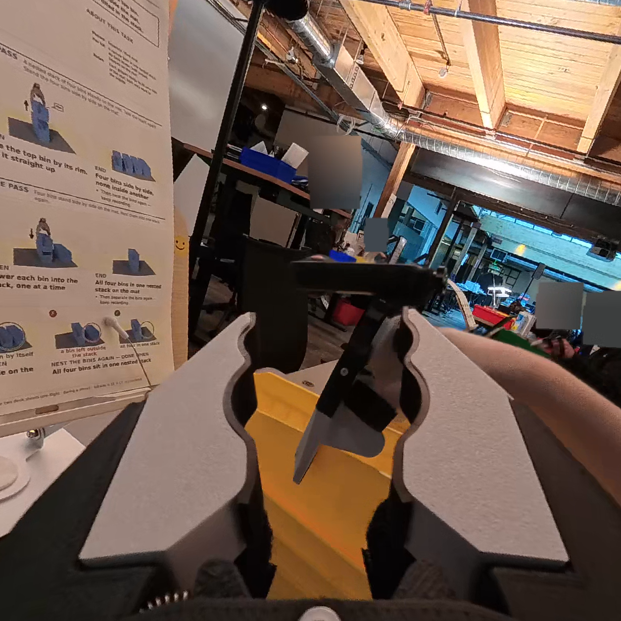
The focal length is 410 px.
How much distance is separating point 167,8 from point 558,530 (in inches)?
23.60

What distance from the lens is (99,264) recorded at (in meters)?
0.418

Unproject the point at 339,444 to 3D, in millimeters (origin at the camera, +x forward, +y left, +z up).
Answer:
(298, -23, -103)

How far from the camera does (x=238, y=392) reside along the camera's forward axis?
0.324 feet

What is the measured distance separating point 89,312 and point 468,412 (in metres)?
0.408

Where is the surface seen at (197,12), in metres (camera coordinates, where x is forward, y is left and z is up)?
(4.974, 1.225, 3.256)

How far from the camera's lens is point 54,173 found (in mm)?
381

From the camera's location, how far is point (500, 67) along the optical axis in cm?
481.7

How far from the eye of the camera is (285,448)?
33.0 cm

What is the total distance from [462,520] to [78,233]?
425mm

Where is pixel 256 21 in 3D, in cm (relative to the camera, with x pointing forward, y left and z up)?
(194.5, 22.2, 124.7)

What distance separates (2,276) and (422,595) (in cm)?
39.9

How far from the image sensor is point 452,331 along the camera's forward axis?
1.000 feet

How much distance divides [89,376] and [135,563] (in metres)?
0.395

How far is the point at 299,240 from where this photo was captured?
12.052 ft

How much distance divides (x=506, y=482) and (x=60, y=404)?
412 mm

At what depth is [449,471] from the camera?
0.234 ft

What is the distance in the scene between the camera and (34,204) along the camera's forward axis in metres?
0.366
